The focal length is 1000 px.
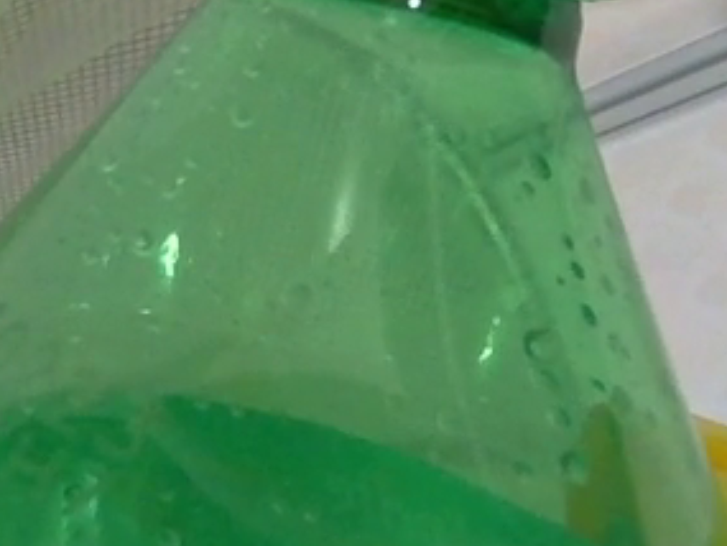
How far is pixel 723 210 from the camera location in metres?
0.720

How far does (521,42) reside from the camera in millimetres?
78

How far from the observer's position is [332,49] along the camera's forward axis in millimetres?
76

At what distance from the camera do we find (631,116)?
753mm

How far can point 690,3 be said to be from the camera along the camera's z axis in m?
0.654

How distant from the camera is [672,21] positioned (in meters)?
0.676

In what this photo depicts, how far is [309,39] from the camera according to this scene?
0.250ft

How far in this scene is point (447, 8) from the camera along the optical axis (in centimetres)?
7.6
